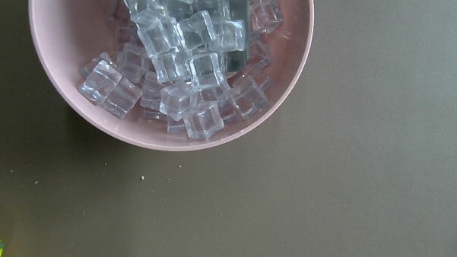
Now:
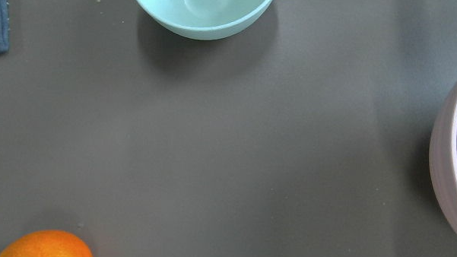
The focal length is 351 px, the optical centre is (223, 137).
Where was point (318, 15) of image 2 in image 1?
out of view
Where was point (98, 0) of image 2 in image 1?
out of view
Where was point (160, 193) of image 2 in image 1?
out of view
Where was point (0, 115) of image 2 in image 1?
out of view
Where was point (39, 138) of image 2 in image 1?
out of view
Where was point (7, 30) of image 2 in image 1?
out of view
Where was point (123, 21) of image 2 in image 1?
out of view
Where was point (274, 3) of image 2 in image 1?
out of view
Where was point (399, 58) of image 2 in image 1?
out of view
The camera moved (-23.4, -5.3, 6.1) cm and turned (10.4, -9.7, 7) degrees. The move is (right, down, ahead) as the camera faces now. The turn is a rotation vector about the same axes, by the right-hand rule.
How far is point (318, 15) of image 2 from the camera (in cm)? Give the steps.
Match in image 1: out of view, so can't triangulate
Depth by eye ≈ 33.7 cm
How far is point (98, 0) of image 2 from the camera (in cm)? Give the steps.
Match in image 1: out of view, so can't triangulate
Depth by eye ≈ 35.6 cm
